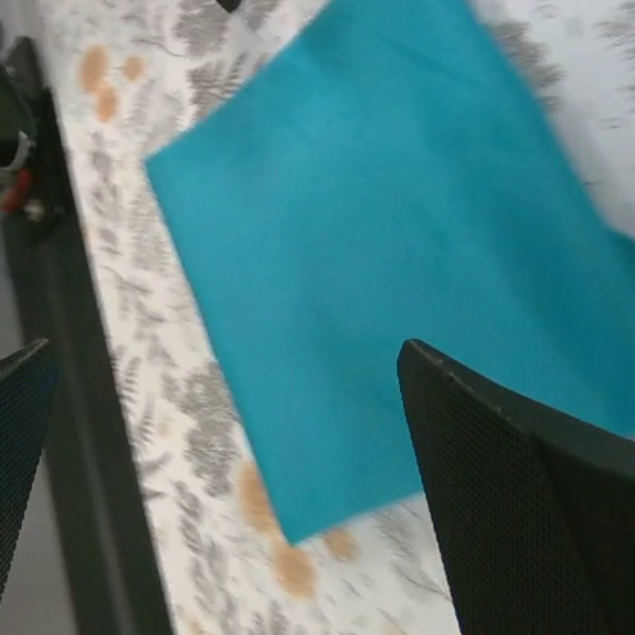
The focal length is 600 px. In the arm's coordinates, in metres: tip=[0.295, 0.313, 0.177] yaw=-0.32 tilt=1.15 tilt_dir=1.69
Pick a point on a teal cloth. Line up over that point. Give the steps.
Teal cloth: pixel (382, 193)
Where the gripper would land: (473, 345)
Error right in the picture ≈ -0.041 m
Error up in the picture ≈ 0.073 m
Picture right, in the arm's axes = (cos(yaw), sin(yaw)) = (cos(-0.32), sin(-0.32)) = (0.949, -0.315)
Picture up, in the arm's axes = (-sin(yaw), cos(yaw)) = (0.315, 0.949)
Move = error right × picture right + error up × picture up = -0.041 × (0.949, -0.315) + 0.073 × (0.315, 0.949) = (-0.016, 0.082) m
Target = tip + move = (0.295, 0.313) + (-0.016, 0.082) = (0.279, 0.395) m
Distance to move = √((-0.016)² + 0.082²) = 0.084 m
Lined up before moving (within 0.02 m)? 0.084 ≥ 0.02, so no
